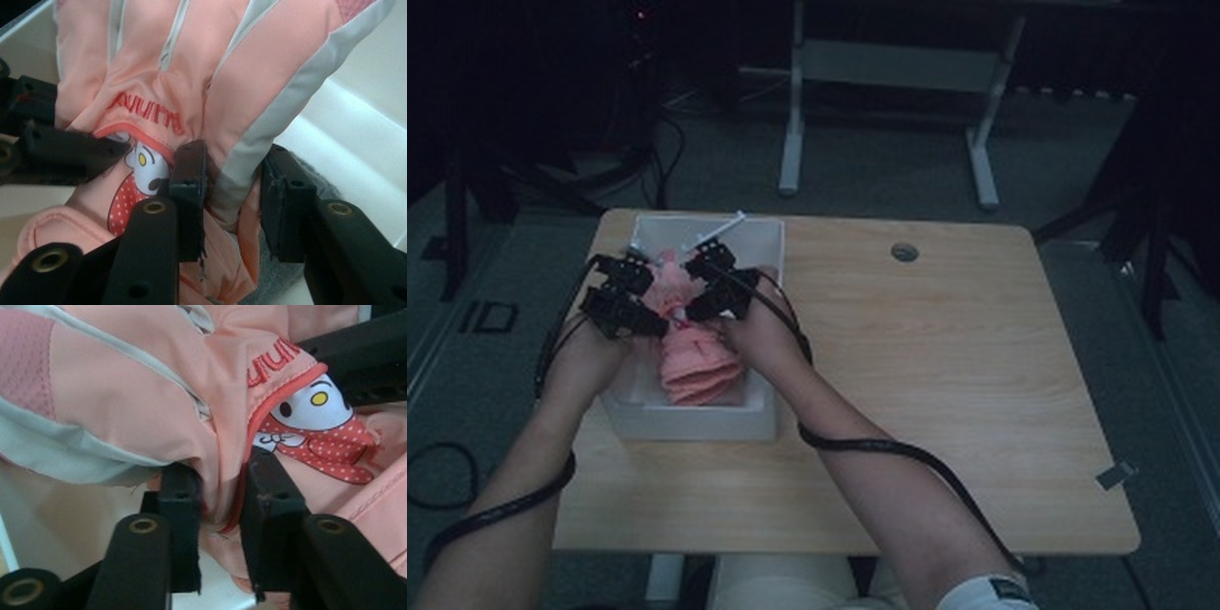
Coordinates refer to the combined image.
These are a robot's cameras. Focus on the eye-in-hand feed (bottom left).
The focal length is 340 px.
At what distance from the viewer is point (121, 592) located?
0.05 m

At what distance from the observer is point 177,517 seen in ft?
0.25

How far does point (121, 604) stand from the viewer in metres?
0.05

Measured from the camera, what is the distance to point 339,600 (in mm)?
51

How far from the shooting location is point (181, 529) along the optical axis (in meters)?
0.08

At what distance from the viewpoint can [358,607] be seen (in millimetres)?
48

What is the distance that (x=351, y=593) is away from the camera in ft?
0.16
